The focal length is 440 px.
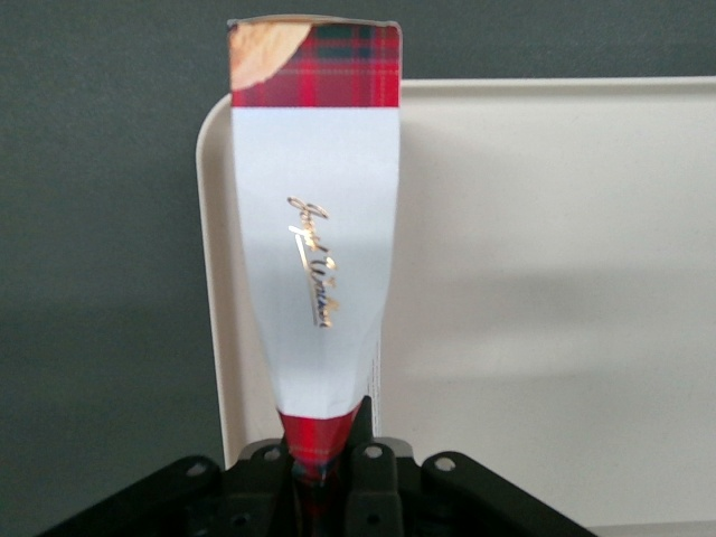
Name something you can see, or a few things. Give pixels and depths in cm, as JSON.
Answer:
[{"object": "red cookie box", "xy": [319, 224], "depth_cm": 9.4}, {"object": "tray", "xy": [537, 281], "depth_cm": 22.0}]

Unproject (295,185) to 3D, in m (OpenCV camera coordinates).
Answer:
(-0.014, -0.019, 0.093)

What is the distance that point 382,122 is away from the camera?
0.301ft

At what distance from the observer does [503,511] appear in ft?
0.30

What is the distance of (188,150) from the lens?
20.1 centimetres

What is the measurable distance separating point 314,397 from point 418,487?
3.5 cm

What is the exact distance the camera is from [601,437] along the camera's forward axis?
0.24 meters

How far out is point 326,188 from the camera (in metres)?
0.09

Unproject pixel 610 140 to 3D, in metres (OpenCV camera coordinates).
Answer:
(0.120, -0.064, 0.207)

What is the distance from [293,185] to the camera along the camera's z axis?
93 millimetres

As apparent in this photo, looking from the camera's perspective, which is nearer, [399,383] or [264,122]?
[264,122]

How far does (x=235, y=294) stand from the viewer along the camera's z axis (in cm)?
21.8

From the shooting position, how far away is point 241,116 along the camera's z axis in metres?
0.09

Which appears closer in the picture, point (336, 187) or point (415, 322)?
point (336, 187)

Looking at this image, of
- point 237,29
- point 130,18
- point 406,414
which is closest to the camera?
point 237,29

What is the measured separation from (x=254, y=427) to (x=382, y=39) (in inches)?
8.00

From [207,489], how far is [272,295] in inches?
2.00

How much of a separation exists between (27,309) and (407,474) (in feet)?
0.68
